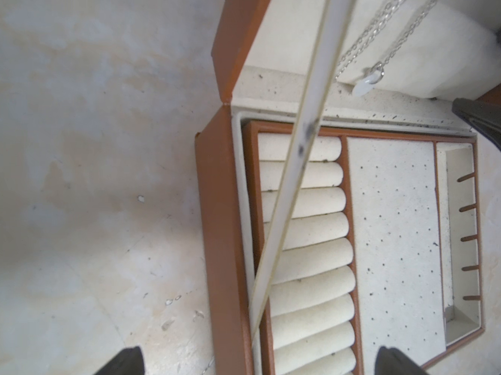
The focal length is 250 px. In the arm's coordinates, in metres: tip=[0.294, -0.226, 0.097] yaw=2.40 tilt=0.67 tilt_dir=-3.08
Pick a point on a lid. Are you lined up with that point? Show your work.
Lid: pixel (450, 62)
Spot straight below the gripper: (193, 293)
Offset right in the picture ≈ 0.138 m
Offset up in the picture ≈ 0.136 m
Picture right, in the arm's axes = (cos(yaw), sin(yaw)) = (cos(2.40), sin(2.40)) = (-0.737, 0.675)
Picture up, in the arm's axes = (-sin(yaw), cos(yaw)) = (-0.675, -0.737)
Move = offset right · picture right + offset up · picture up = 0.138 · (-0.737, 0.675) + 0.136 · (-0.675, -0.737) = (-0.194, -0.007) m
New position = tip + move = (0.294, -0.226) + (-0.194, -0.007) = (0.100, -0.233) m
Distance to move = √((-0.194)² + (-0.007)²) = 0.194 m
Lined up (within 0.02 m)? 0.194 ≥ 0.02, so no
